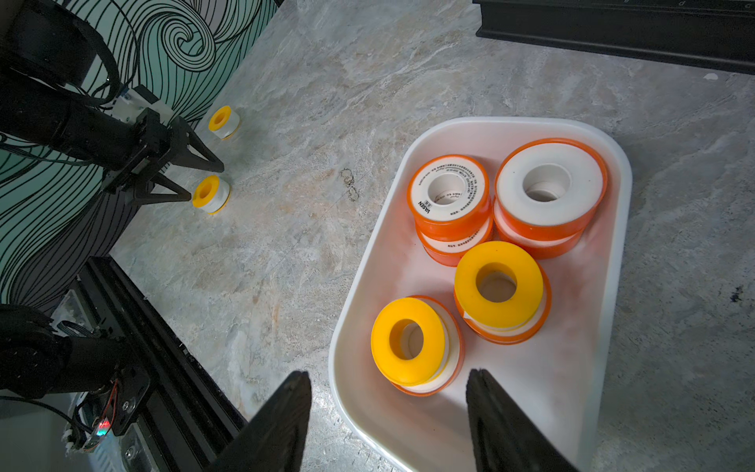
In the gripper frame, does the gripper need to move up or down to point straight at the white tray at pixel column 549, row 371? Move down.
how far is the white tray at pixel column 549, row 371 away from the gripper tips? Close to 16.2 centimetres.
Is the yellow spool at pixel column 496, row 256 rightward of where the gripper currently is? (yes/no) yes
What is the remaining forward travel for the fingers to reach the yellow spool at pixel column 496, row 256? 10.3 centimetres more.
